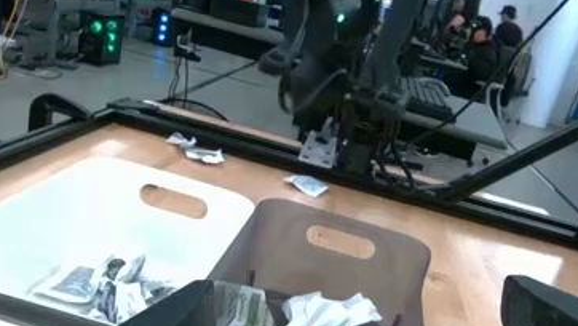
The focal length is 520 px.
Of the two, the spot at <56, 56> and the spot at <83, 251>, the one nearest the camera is the spot at <83, 251>.
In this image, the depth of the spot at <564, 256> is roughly 71.1 cm.
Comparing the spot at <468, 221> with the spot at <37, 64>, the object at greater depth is the spot at <37, 64>.
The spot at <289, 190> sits 70.4 cm from the camera.
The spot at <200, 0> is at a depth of 119.1 cm.
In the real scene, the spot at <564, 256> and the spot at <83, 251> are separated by 63.5 cm, point to point.
